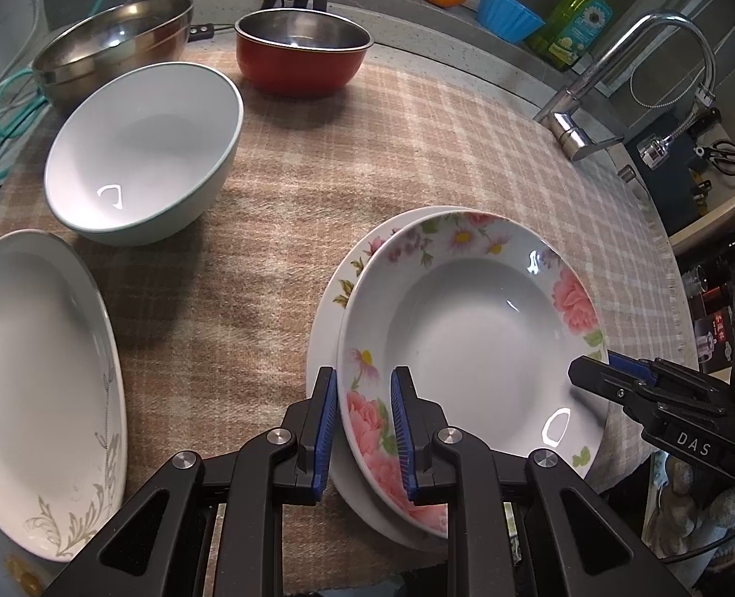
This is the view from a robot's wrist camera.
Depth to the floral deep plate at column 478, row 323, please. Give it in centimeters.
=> 18.0 cm
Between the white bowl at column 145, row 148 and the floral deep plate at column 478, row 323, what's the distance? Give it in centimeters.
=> 22.4 cm
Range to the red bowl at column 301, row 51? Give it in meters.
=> 0.155 m
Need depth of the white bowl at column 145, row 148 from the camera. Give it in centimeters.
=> 13.3 cm
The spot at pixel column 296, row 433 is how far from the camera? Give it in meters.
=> 0.083 m
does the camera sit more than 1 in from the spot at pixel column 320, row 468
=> yes
